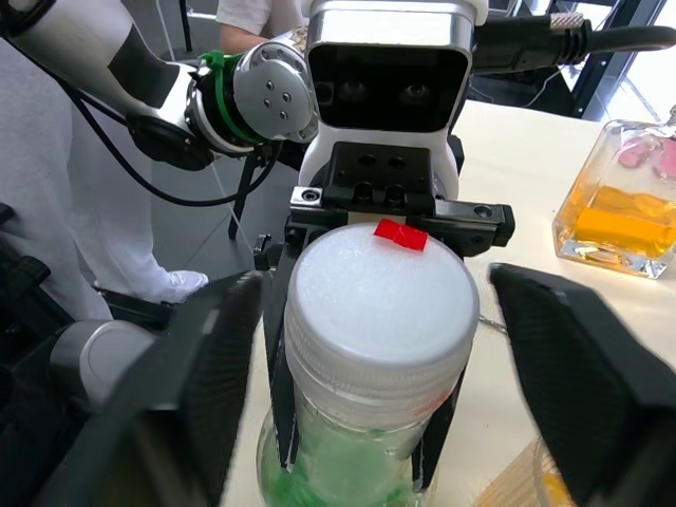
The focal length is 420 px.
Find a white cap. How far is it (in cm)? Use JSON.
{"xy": [381, 321], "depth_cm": 8.2}
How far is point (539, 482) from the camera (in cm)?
14.8
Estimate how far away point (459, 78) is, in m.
0.109
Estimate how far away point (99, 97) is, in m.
0.279
